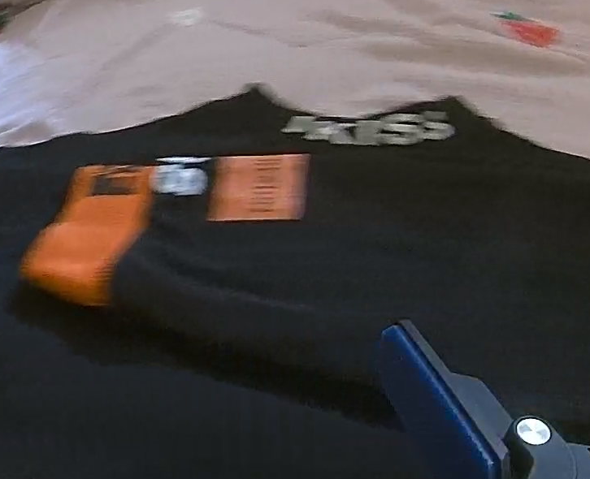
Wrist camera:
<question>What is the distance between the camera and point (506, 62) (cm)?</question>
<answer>34.2</answer>
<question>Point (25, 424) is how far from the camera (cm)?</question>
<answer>17.3</answer>
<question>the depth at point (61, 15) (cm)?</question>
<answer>44.8</answer>
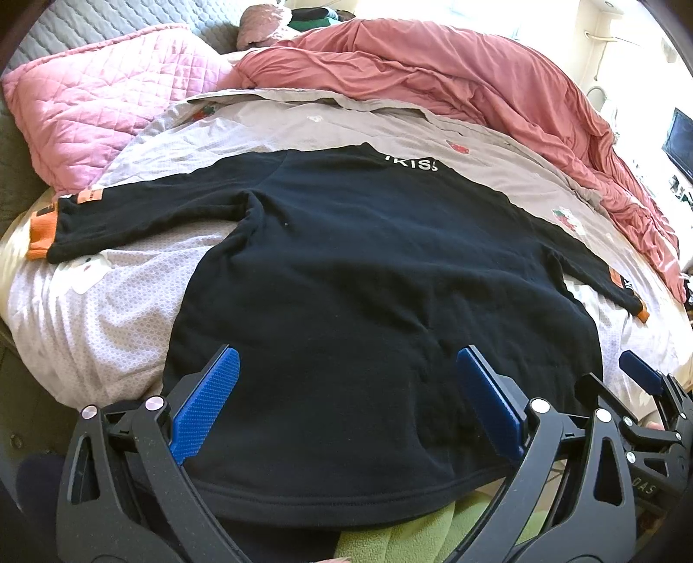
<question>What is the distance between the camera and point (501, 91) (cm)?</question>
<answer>54.0</answer>
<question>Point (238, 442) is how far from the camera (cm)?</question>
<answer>12.8</answer>
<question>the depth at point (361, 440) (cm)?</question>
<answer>14.1</answer>
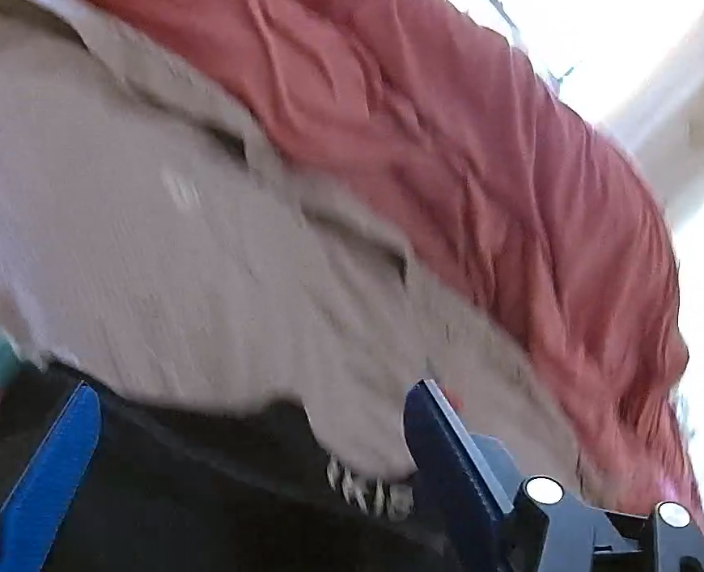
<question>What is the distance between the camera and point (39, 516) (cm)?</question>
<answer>6.8</answer>
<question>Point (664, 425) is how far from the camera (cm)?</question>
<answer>100.1</answer>
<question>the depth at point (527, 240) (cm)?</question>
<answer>68.5</answer>
